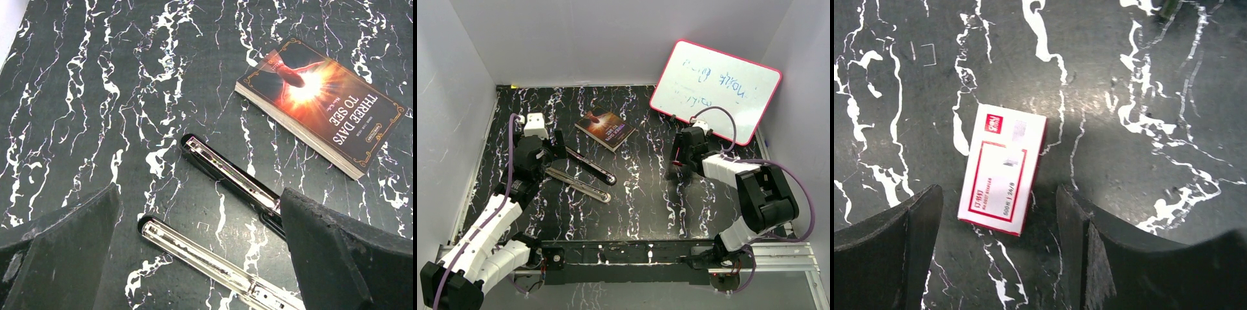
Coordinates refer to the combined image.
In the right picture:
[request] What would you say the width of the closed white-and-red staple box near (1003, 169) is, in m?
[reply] about 0.040 m
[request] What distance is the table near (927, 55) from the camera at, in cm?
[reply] about 17.1 cm
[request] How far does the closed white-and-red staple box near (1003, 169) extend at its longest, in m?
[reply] about 0.070 m
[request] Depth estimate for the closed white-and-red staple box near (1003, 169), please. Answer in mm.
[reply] about 160 mm
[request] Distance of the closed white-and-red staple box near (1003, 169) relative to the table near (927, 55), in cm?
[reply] about 8.5 cm
